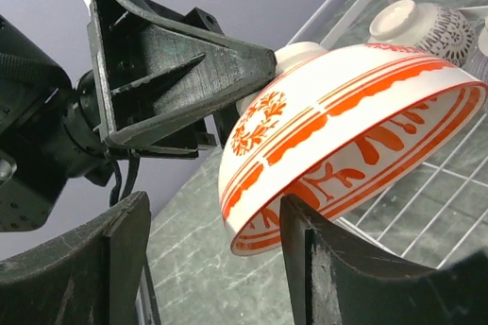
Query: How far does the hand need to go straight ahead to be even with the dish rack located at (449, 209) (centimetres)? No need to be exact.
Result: 9 centimetres.
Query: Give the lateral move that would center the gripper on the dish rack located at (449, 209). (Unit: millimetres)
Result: Right by 198 millimetres.
